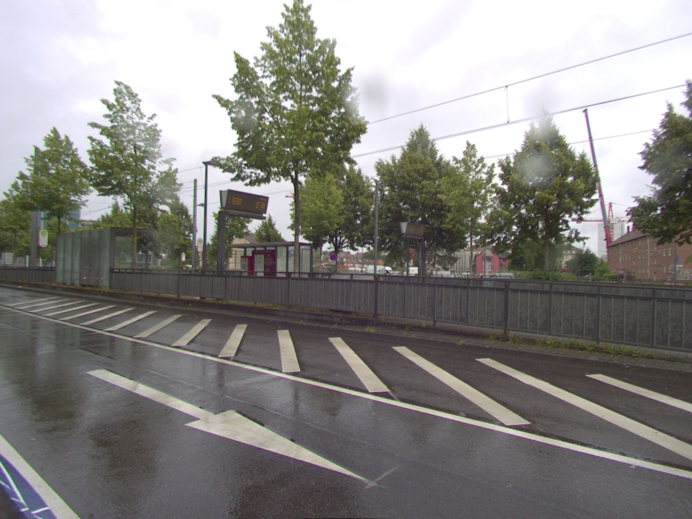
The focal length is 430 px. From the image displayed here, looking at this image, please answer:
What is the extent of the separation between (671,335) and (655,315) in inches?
12.5

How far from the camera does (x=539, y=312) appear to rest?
722cm

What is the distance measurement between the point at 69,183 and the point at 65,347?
19.8 m

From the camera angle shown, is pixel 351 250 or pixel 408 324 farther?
pixel 351 250

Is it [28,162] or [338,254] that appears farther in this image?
[338,254]

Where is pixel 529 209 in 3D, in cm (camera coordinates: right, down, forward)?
(1206, -316, 2824)

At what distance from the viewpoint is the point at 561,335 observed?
6.98 metres

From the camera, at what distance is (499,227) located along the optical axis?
31.0 meters

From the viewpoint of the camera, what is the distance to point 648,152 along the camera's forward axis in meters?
25.9

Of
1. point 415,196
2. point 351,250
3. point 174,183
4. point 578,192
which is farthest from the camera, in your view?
point 351,250

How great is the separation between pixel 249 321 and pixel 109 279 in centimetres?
1090

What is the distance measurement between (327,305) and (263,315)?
221cm

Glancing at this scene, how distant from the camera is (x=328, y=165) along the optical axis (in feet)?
39.6

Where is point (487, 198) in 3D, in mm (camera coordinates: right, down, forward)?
(6500, -2727, 19725)

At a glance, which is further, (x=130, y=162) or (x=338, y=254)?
(x=338, y=254)

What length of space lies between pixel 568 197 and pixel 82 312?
27.8m

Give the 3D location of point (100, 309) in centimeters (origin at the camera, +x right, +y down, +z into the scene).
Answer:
(-855, 171, 1506)

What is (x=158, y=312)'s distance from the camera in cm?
1380

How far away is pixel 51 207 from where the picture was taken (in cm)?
2432

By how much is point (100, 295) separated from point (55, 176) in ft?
28.7

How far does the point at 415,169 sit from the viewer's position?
109 ft

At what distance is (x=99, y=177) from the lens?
1683 centimetres

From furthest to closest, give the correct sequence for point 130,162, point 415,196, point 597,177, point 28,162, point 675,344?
point 415,196, point 597,177, point 28,162, point 130,162, point 675,344
